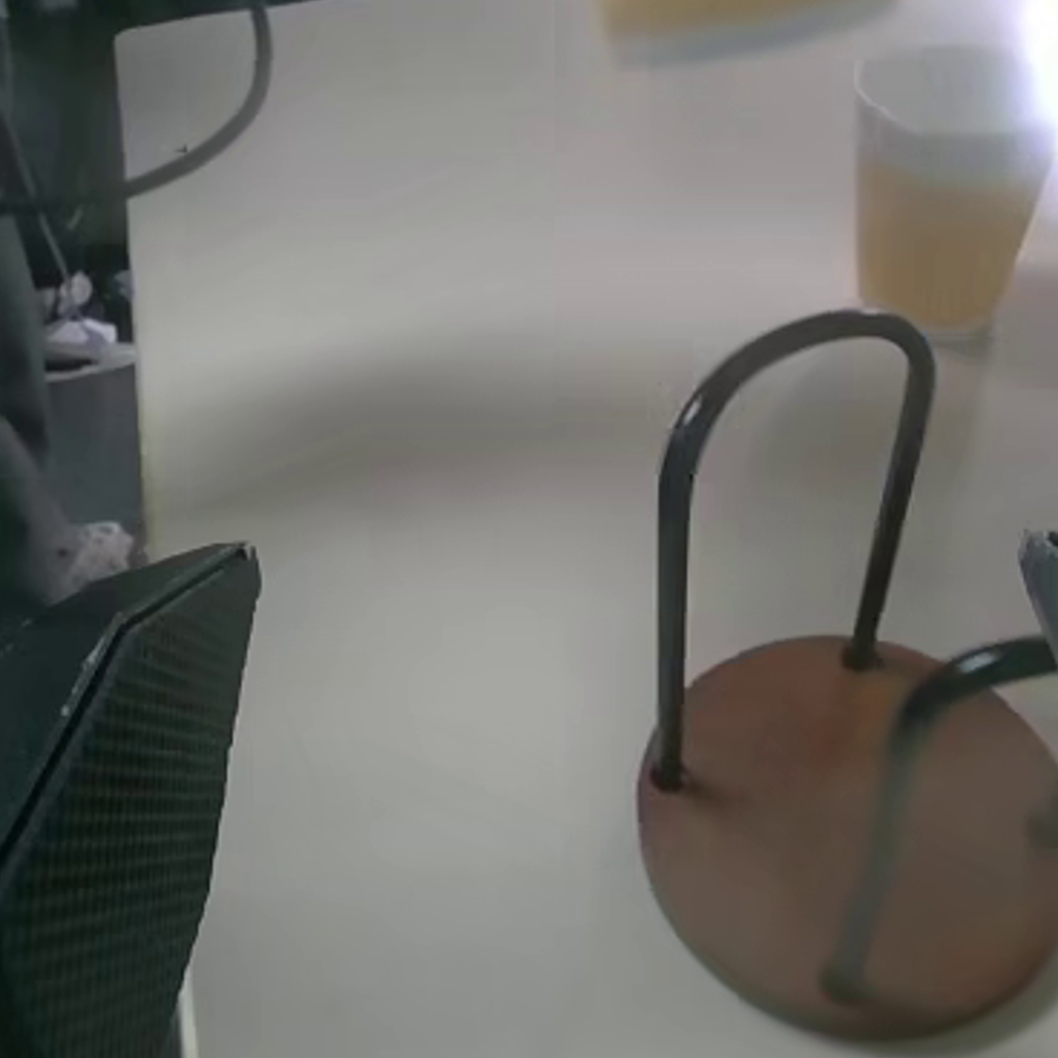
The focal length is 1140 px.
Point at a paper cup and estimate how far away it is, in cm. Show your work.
Location: (953, 127)
Endpoints: (953, 47), (957, 337)
Apparent span = √((957 − 953)² + (337 − 47)²) = 290 px
True span ≈ 10.2 cm
Depth = focal length × true span ÷ apparent span = 1140 × 10.2 ÷ 290 = 40.1 cm
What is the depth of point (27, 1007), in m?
0.060
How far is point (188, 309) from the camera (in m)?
0.468
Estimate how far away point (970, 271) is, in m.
0.399
